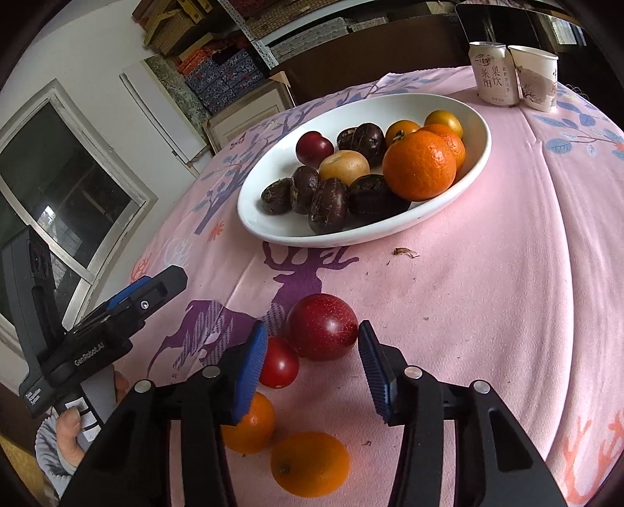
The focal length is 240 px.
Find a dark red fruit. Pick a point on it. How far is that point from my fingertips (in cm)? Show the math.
Where the fingertips would meet: at (315, 332), depth ≈ 12.9 cm
Dark red fruit: at (321, 324), depth ≈ 11.4 cm
Ahead = object depth - fingertip depth = 11.4 - 12.9 = -1.5 cm
Right of the fingertips ≈ 0.3 cm
Down from the fingertips ≈ -0.8 cm
Total distance = √(ahead² + right² + down²) = √((-1.5)² + 0.3² + (-0.8)²) = 1.7 cm
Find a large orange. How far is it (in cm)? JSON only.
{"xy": [311, 463], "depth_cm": 7.6}
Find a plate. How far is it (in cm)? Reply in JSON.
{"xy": [289, 229], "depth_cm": 20.0}
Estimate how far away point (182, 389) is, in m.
0.068
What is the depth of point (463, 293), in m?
0.116
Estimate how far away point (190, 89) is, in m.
1.113
